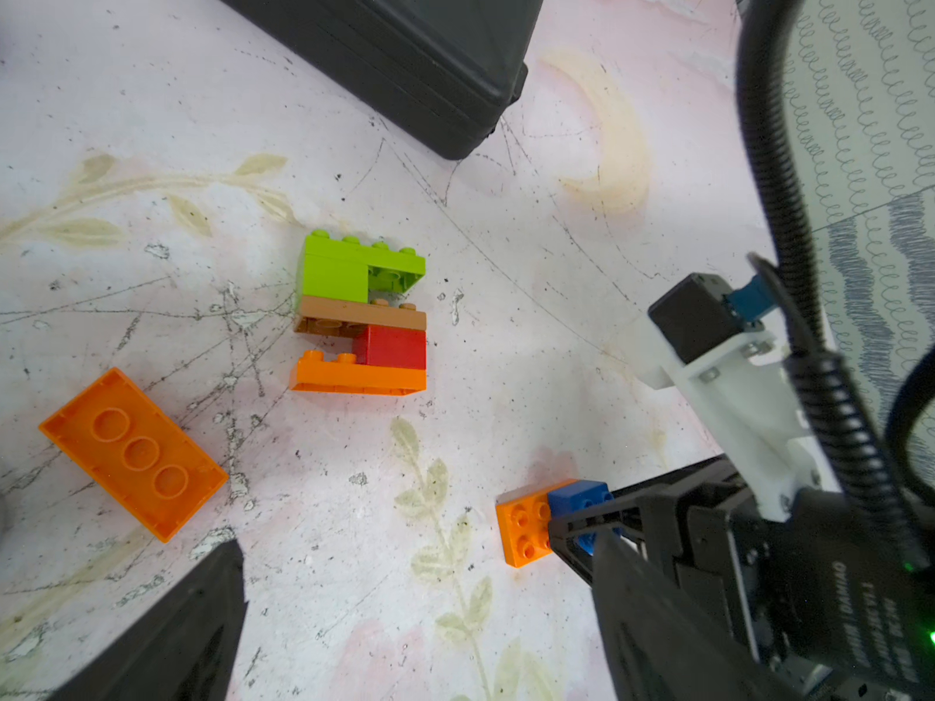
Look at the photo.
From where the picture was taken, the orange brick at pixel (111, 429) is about 16.0 cm away.
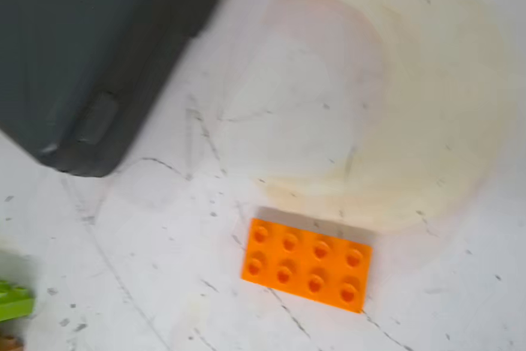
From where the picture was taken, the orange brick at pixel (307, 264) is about 20.9 cm away.
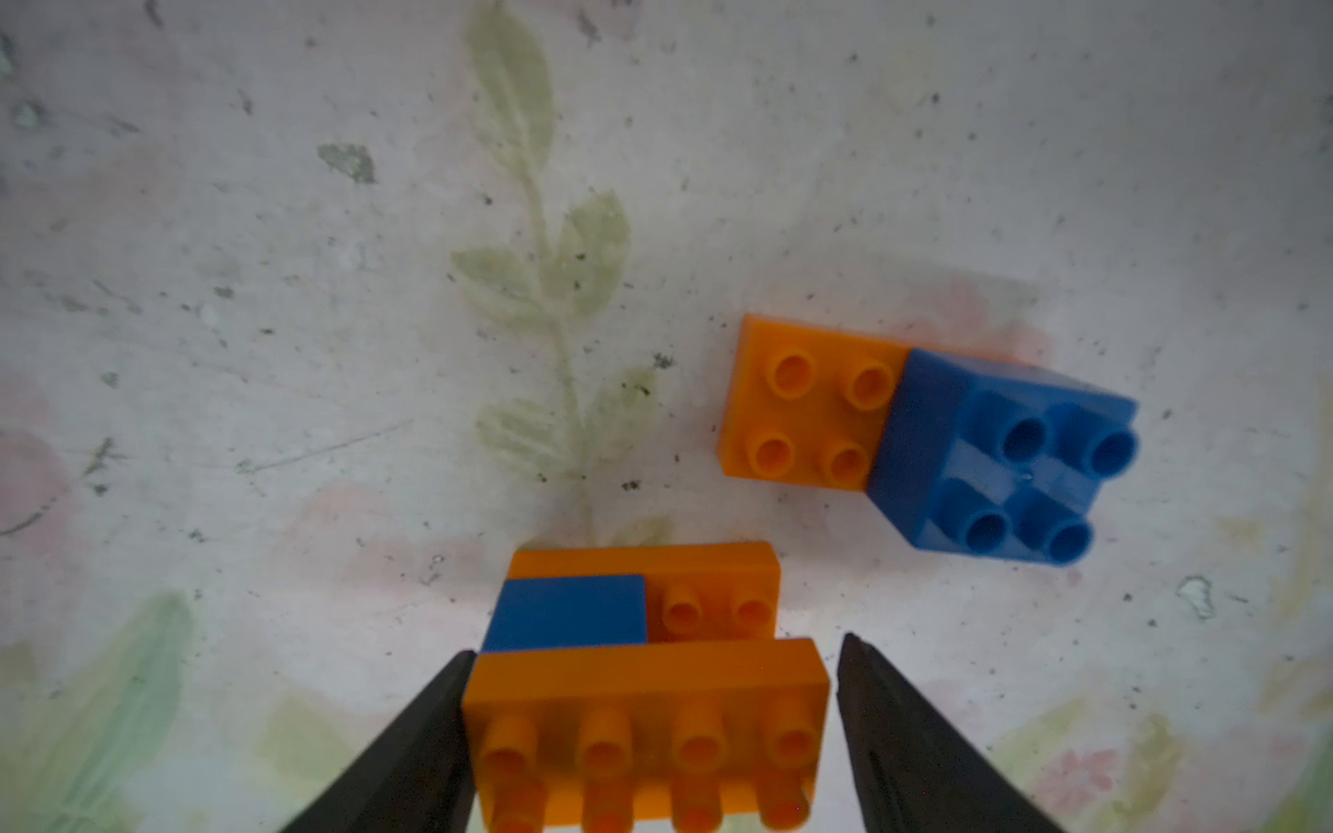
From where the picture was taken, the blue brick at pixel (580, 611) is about 9.7 cm away.
